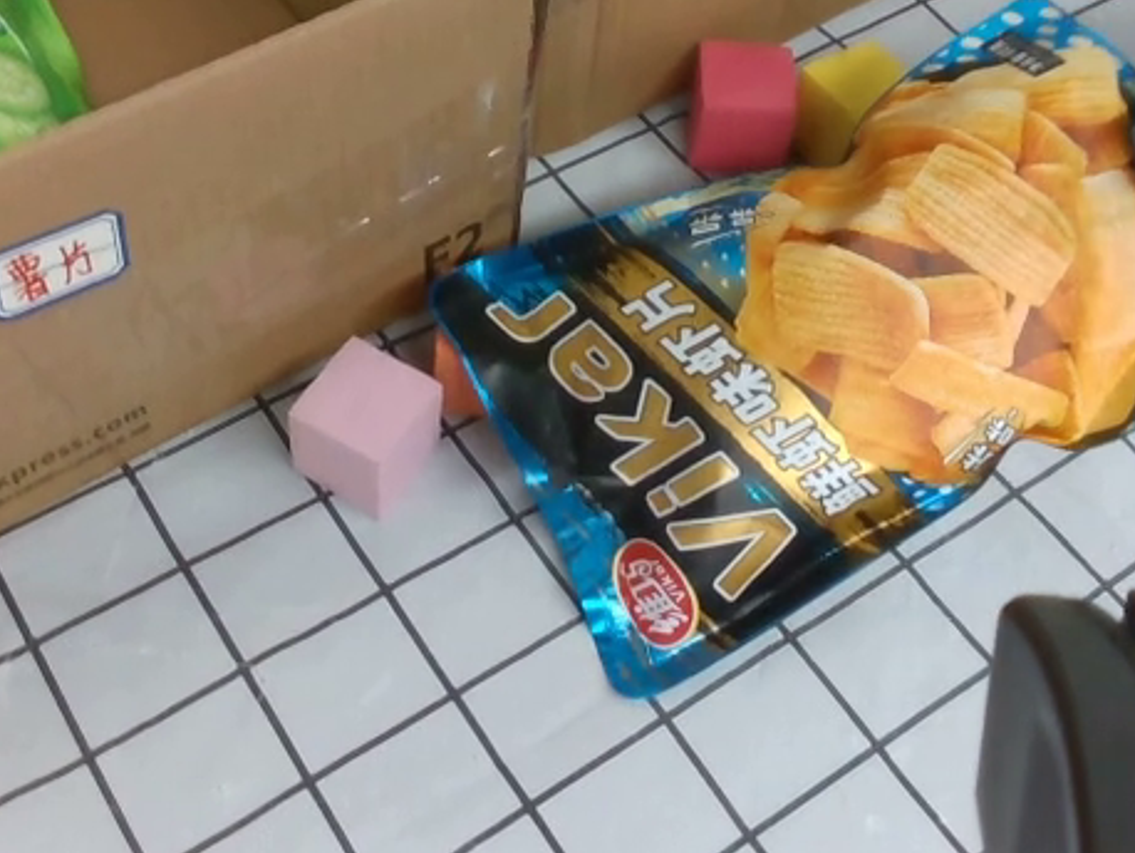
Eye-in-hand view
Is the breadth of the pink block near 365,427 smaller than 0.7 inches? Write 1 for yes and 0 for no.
0
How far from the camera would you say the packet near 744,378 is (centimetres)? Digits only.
48.4
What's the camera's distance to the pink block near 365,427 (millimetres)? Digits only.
466
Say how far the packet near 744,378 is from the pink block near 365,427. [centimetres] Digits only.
12.3
